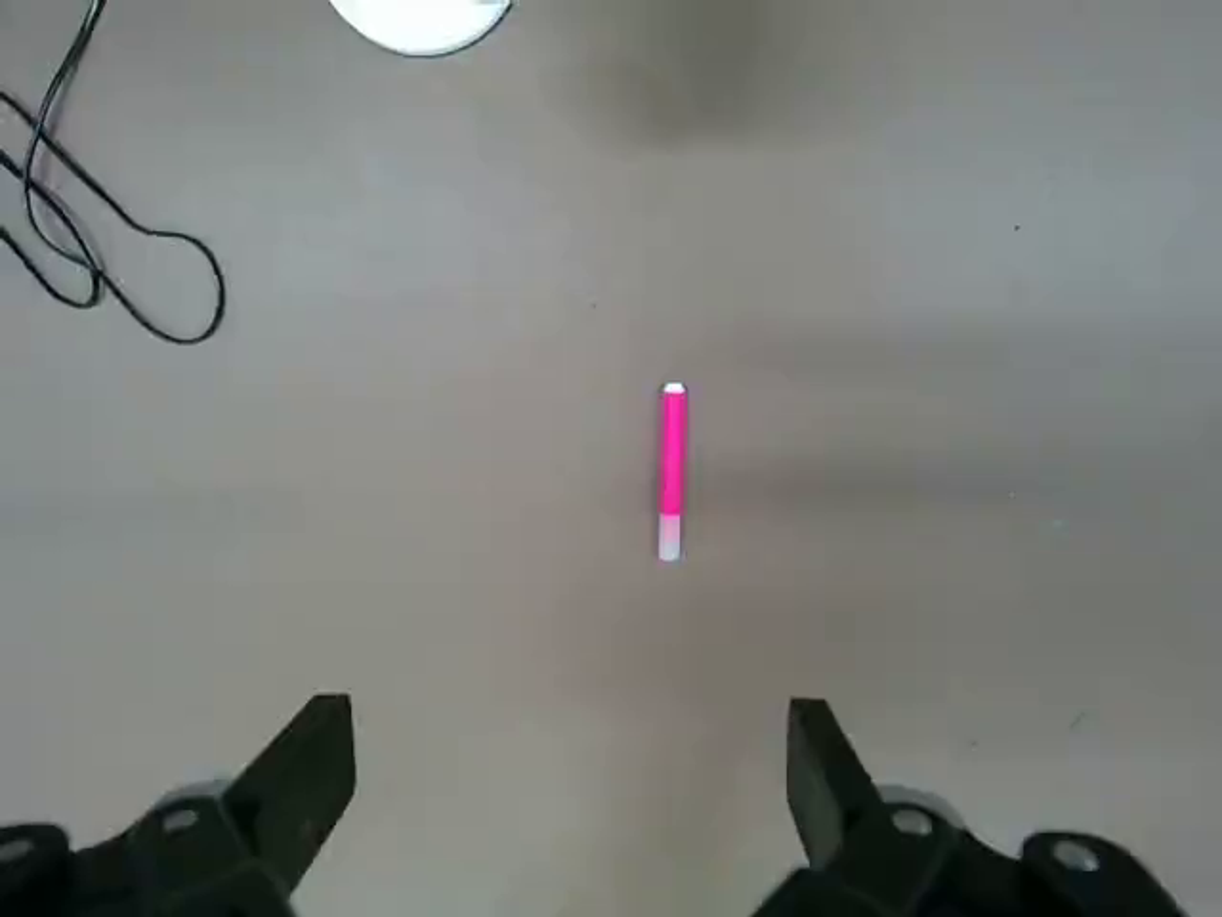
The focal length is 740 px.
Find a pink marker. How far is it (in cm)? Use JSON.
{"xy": [673, 459], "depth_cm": 54.2}
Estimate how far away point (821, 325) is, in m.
0.53
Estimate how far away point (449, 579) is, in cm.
57.4
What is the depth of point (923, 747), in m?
0.61
